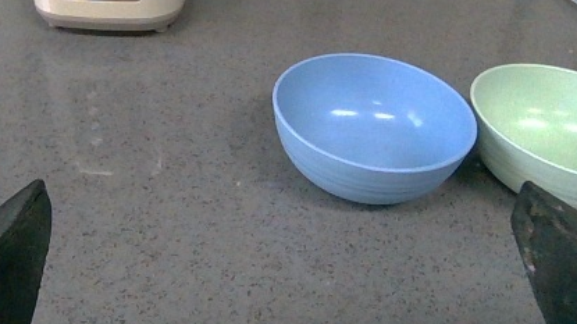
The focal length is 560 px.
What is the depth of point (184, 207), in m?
0.355
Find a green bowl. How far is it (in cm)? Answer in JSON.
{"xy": [572, 135], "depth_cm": 41.2}
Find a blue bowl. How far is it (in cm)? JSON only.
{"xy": [374, 125], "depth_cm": 41.4}
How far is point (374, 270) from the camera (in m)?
0.317
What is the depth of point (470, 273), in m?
0.317
